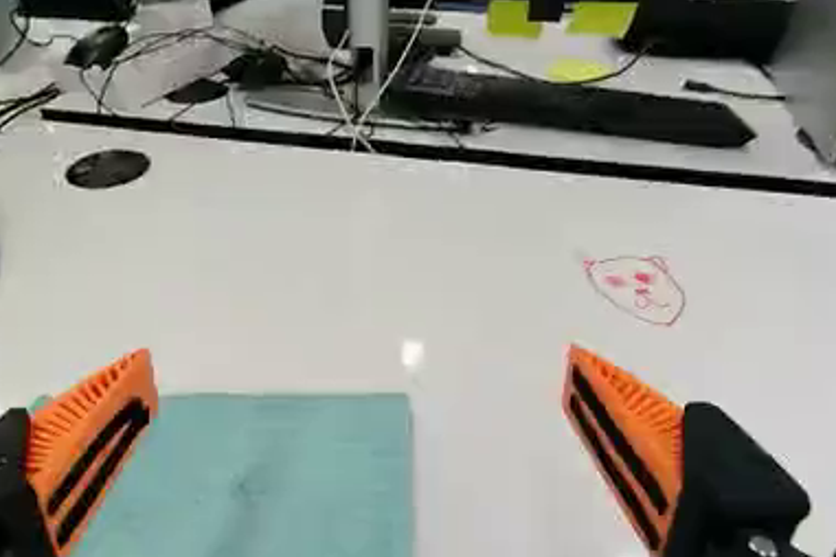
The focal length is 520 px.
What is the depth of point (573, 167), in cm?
60.3
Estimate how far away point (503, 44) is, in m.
0.909
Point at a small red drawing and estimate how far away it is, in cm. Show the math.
Pixel: (637, 286)
Edges: (600, 291), (683, 291)
Apparent size = 683 - 600 = 83 px
Actual size ≈ 7.0 cm
Depth = focal length · actual size / apparent size = 520 · 7.0 / 83 = 43.9 cm
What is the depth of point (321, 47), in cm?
80.8
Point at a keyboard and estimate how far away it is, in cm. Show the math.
Pixel: (433, 93)
Edges: (390, 87), (752, 130)
Apparent size = √((752 - 390)² + (130 - 87)²) = 365 px
Actual size ≈ 43.0 cm
Depth = focal length · actual size / apparent size = 520 · 43.0 / 365 = 61.3 cm
